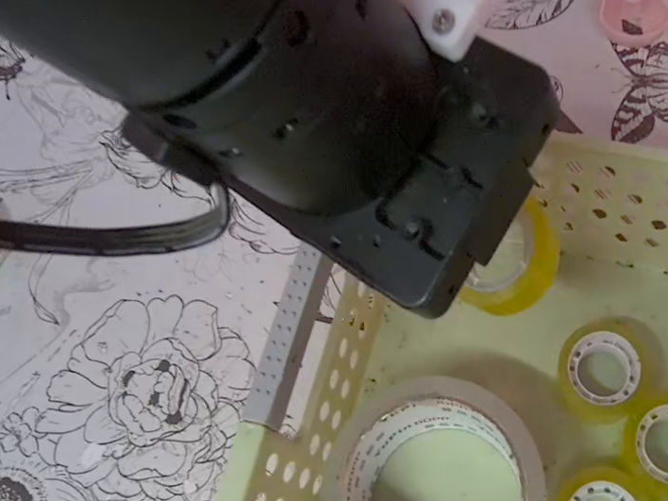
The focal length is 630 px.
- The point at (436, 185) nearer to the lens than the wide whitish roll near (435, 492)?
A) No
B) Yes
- B)
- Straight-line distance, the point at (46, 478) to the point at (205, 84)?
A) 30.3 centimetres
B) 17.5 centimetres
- A)
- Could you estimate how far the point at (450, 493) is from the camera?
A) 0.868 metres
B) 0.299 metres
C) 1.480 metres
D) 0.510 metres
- B)
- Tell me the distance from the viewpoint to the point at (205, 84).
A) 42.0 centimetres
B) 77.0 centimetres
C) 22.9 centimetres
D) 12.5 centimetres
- D)
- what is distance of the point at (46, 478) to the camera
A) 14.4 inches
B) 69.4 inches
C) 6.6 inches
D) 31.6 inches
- A)
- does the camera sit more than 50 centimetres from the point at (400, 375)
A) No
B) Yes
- A)
